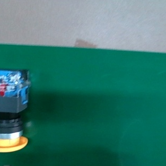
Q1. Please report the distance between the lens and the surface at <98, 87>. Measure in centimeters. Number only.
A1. 20.5

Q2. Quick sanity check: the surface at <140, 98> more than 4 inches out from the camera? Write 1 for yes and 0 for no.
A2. 1

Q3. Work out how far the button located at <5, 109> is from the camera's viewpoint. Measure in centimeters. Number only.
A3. 19.2

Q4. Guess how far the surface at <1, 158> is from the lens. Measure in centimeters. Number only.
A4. 21.7

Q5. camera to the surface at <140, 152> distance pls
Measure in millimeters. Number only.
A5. 209

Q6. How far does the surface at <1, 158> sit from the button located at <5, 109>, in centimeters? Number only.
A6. 6.4

